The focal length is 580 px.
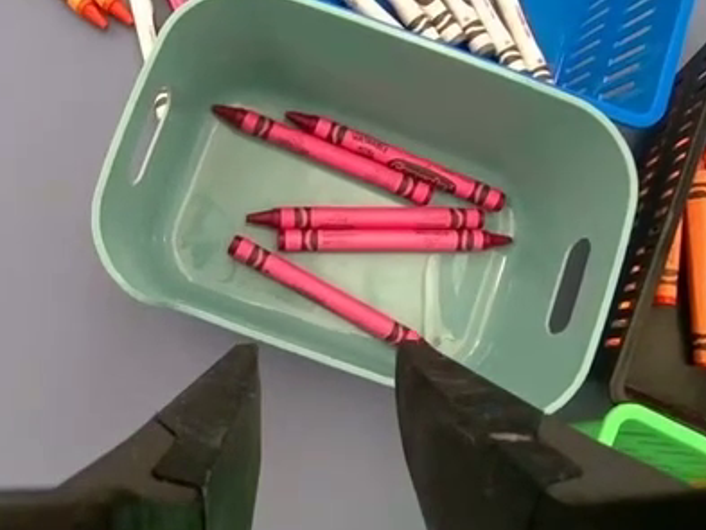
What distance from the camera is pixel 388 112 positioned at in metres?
0.23

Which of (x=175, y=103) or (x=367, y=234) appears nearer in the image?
(x=175, y=103)

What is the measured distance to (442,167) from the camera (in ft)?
0.78

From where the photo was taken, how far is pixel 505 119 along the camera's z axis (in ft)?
0.68

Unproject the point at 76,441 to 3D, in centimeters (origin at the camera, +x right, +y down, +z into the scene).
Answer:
(-10.5, 6.7, 20.9)

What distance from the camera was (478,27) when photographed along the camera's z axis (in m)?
0.24

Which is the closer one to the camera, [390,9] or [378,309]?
[378,309]

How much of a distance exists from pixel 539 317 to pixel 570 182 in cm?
4.7

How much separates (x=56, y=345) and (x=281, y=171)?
11.0 cm

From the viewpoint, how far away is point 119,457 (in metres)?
0.06

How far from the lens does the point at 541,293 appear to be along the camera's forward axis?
21.6 cm

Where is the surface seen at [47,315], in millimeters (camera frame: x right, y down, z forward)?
(-118, 19, 212)

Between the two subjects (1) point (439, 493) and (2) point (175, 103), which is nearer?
(1) point (439, 493)

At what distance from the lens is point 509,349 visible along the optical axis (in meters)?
0.22

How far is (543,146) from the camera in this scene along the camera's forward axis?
213mm

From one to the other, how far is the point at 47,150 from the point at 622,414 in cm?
22.3

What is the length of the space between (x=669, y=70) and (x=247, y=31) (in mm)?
136
